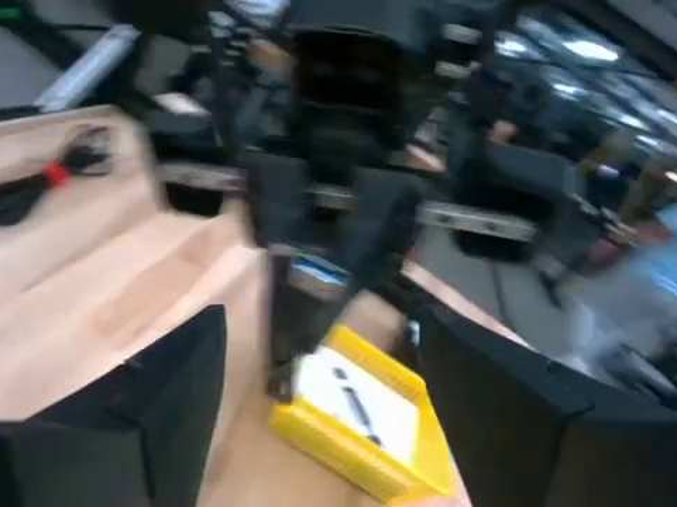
**At what distance from the camera does the yellow bin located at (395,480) appear?**
Approx. 14 in

**Would the gripper have to move left or right to meet the yellow bin?**
Right

**Using the camera on the wrist, should the hand be nudged up or down to point right at the yellow bin?**
Down

